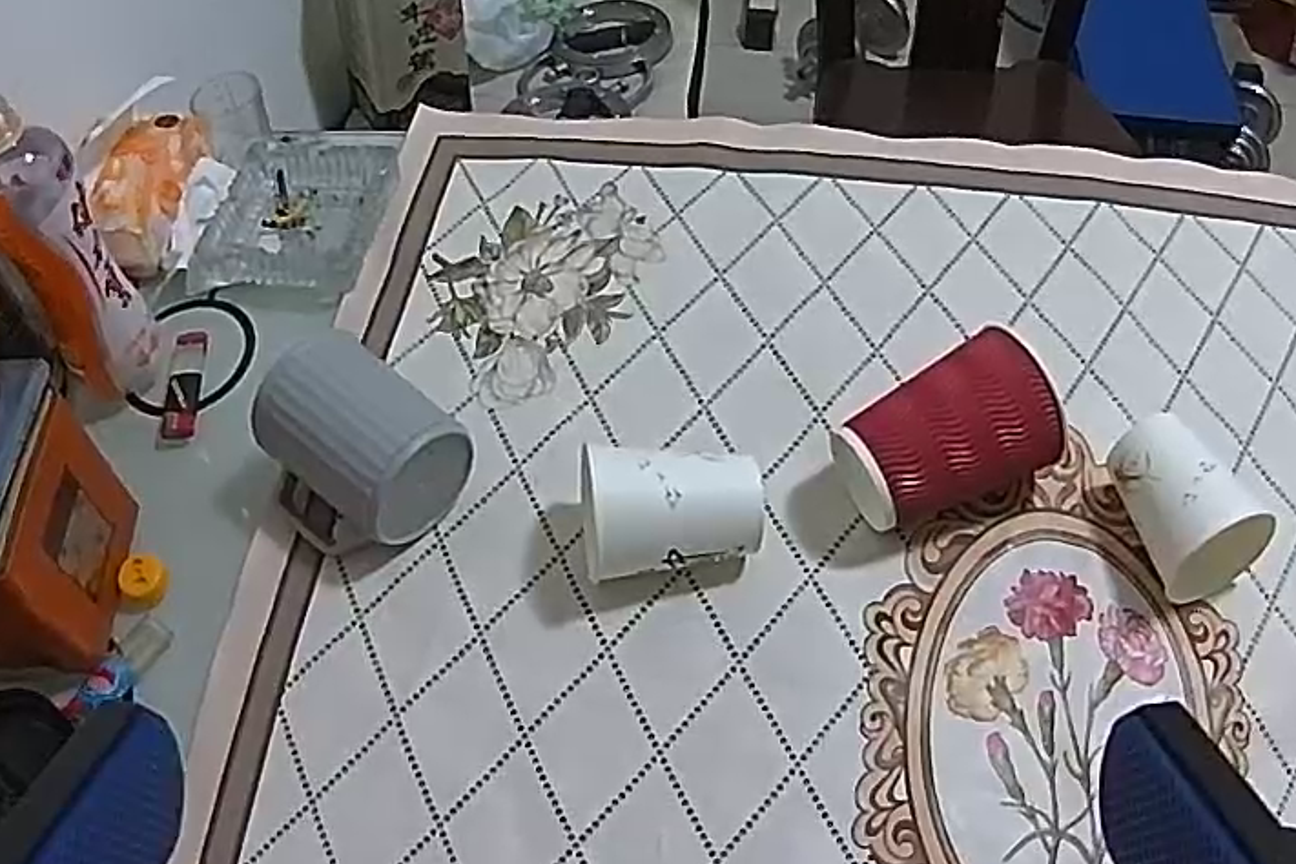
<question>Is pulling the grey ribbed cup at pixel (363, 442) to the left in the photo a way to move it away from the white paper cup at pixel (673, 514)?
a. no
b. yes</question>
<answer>b.</answer>
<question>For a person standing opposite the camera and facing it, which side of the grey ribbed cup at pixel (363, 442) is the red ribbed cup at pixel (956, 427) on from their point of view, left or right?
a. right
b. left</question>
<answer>b.</answer>
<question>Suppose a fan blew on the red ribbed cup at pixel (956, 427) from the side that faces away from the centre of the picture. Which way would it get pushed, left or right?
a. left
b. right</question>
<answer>a.</answer>
